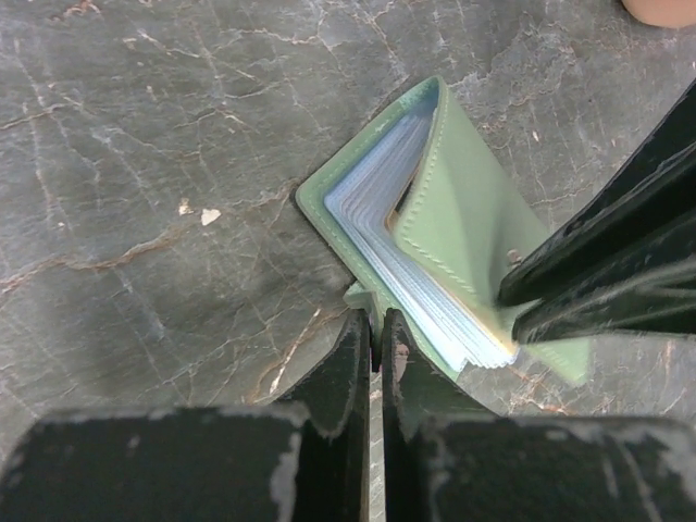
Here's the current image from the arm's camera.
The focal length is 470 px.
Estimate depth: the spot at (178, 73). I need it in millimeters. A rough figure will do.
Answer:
about 141 millimeters
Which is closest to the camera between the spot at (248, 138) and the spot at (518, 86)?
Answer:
the spot at (248, 138)
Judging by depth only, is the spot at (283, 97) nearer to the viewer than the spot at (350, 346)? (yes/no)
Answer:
no
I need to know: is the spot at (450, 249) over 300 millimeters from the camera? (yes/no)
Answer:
no
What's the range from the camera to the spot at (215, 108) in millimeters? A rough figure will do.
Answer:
about 147 millimeters
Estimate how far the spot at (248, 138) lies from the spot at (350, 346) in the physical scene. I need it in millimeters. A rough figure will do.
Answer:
about 79 millimeters
